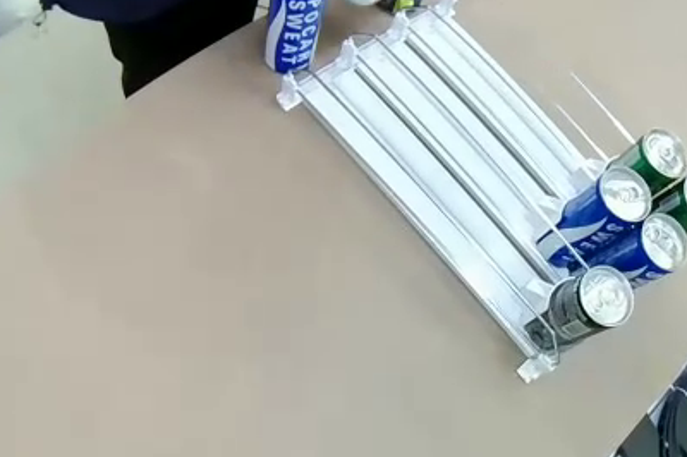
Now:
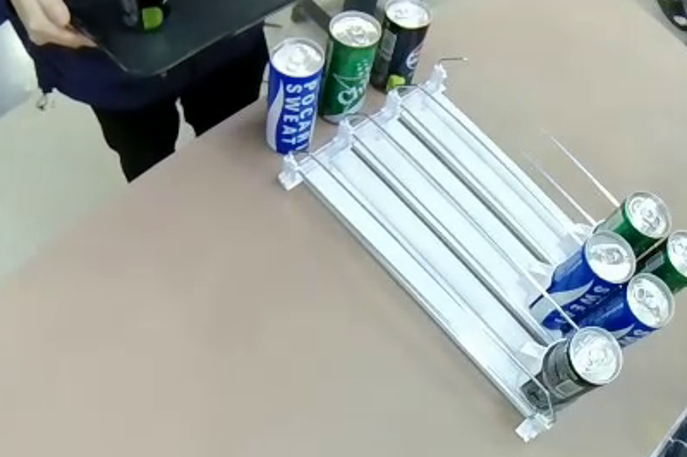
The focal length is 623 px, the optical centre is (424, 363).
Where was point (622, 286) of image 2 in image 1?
[636, 225]
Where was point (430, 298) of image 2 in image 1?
[433, 228]
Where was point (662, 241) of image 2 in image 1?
[678, 181]
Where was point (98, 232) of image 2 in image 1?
[85, 154]
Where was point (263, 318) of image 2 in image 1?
[257, 244]
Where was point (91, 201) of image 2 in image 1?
[82, 127]
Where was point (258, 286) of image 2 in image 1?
[252, 210]
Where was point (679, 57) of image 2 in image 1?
out of view
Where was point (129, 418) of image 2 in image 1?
[113, 348]
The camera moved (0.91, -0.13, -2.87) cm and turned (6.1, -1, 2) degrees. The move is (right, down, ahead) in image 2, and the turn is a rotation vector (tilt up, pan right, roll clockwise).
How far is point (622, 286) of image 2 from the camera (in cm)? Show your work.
Match in image 1: (636, 225)
Lens distortion: too large to triangulate
Depth ~ 54.0 cm
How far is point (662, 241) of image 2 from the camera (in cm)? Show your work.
Match in image 1: (678, 181)
Lens distortion: too large to triangulate
Depth ~ 57.2 cm
